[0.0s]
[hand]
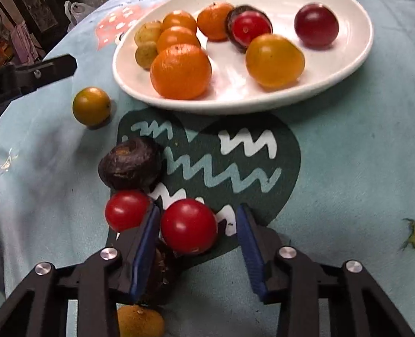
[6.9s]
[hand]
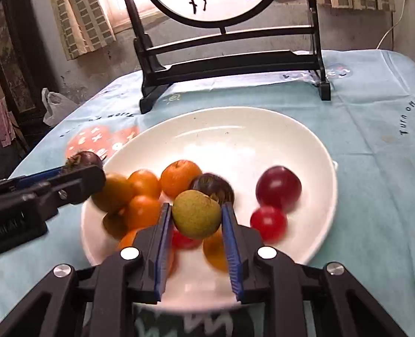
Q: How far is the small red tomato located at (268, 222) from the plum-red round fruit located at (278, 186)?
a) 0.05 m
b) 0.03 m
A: b
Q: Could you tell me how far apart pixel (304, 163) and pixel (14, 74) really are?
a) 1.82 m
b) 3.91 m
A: a
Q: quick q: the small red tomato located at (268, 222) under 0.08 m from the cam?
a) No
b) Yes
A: a
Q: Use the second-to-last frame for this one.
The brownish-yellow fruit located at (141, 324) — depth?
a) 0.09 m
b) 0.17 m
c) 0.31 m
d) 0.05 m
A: a
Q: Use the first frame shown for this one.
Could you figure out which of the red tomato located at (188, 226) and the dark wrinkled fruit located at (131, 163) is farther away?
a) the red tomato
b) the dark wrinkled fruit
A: b
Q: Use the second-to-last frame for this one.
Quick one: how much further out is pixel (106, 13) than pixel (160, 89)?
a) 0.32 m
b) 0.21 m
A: b
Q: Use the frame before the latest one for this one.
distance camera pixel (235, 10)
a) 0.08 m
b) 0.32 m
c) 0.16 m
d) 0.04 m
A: c
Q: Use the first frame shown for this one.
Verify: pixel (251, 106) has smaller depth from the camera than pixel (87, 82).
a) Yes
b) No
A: a
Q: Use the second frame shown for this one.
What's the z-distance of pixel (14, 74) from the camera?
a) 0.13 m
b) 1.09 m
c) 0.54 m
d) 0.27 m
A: b
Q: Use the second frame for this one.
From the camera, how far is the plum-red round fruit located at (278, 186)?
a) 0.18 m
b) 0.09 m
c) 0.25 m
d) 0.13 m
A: a
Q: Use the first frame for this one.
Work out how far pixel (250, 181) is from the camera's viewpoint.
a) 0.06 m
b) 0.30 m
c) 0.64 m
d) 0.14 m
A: d
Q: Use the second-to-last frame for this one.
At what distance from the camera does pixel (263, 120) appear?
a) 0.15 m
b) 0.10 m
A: a
